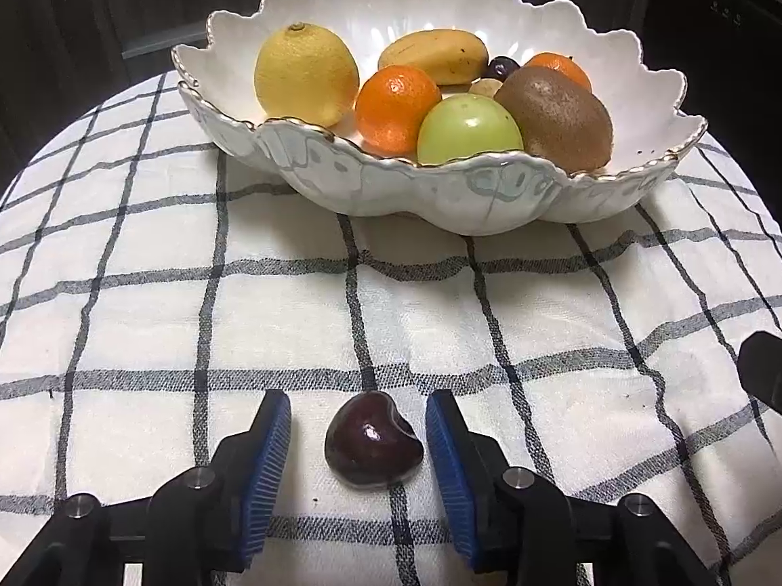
Is the cherry near column 372, row 449's width bigger than 1 cm?
yep

Can you estimate how far the kiwi near column 555, row 119 is from the cherry near column 372, row 449? A rough figure will do. Tell me briefly.
Roughly 16 cm.

Determine the distance from the lemon near column 305, row 73 to the bowl near column 470, row 200. A rough figure will do. Answer in a sentence.
I get 11 cm.

